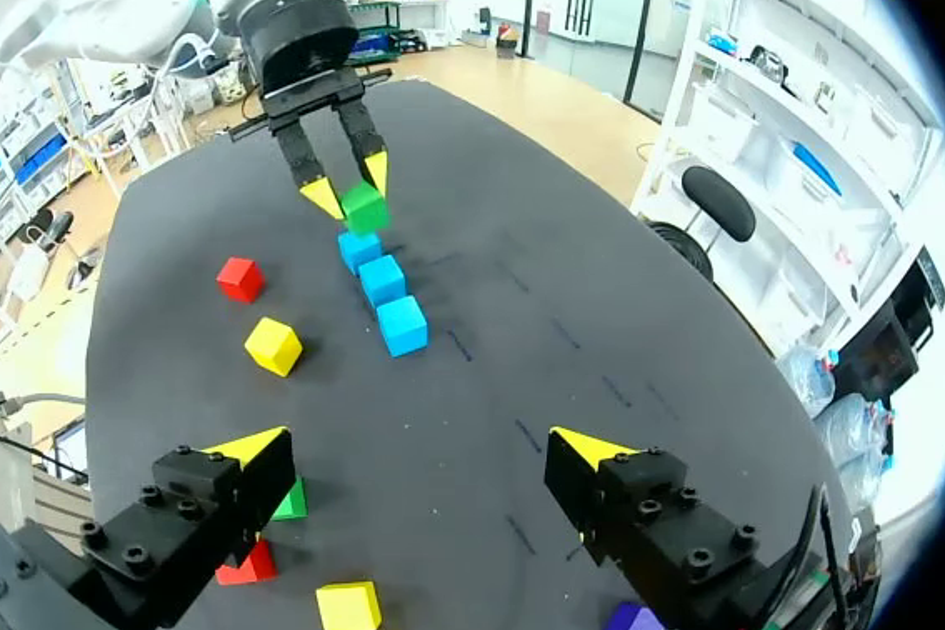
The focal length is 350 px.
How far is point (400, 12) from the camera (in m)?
3.138
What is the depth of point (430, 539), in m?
0.191
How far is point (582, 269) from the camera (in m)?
0.327
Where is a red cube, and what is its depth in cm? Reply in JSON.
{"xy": [242, 280], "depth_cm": 28.6}
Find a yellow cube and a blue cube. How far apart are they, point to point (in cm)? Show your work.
Yellow cube: at (339, 600), depth ≈ 14.1 cm
Blue cube: at (405, 329), depth ≈ 25.2 cm
Difference across the image ≈ 15.2 cm
Depth difference = 25.2 - 14.1 = 11.1 cm
Straight-line distance = √(difference across the image² + depth difference²) = √(15.2² + 11.1²) = 18.8 cm
